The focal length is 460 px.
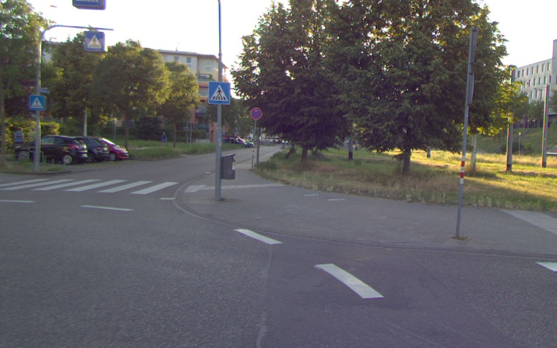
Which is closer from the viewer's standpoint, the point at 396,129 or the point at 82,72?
the point at 396,129

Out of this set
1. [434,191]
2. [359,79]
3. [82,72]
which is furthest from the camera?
[82,72]

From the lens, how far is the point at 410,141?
16218mm

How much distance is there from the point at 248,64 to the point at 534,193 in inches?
646

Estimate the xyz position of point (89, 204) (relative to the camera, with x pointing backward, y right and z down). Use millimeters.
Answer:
(-11158, -4287, 668)

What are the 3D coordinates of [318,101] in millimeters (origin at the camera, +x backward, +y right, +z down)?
(-25416, 2291, -3928)

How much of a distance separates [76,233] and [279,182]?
8.75 meters

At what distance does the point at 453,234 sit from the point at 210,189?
8580mm

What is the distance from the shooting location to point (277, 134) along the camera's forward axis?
90.0ft

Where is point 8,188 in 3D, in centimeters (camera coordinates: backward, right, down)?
(-1398, -757, 38)

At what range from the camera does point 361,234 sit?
7.91 meters

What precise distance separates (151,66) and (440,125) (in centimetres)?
2339

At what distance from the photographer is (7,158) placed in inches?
857

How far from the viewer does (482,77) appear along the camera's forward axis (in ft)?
49.2

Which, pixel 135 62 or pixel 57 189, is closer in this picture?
pixel 57 189

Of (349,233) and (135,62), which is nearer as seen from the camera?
(349,233)

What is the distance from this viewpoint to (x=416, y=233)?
7.85 metres

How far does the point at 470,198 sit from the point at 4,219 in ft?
33.8

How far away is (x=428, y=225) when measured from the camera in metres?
8.54

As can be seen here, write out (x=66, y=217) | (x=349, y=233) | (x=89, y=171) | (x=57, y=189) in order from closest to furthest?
(x=349, y=233) → (x=66, y=217) → (x=57, y=189) → (x=89, y=171)

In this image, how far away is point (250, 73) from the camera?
24.9 metres

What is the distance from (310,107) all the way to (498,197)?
12810 millimetres

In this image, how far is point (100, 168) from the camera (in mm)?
22367
